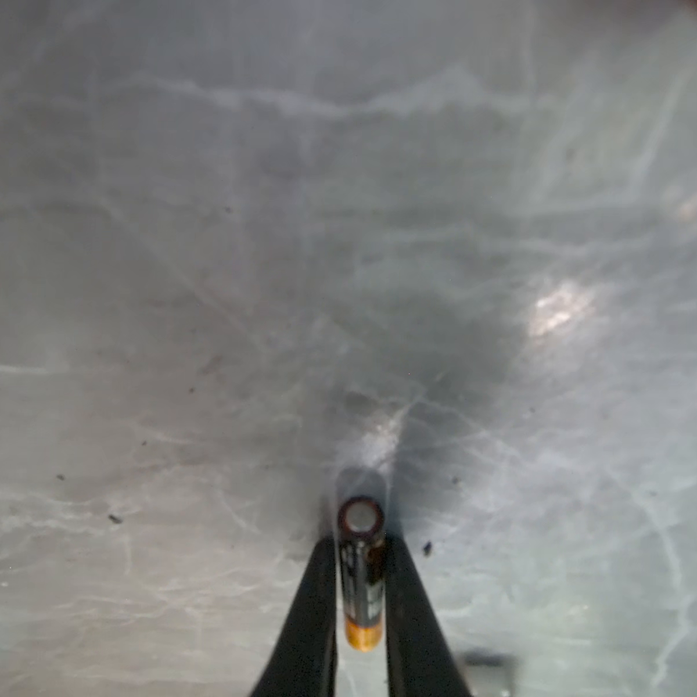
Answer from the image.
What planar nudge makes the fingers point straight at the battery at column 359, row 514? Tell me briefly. Move 0.001 m to the left and 0.015 m up.
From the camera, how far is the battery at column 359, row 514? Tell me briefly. The battery at column 359, row 514 sits about 0.087 m away.
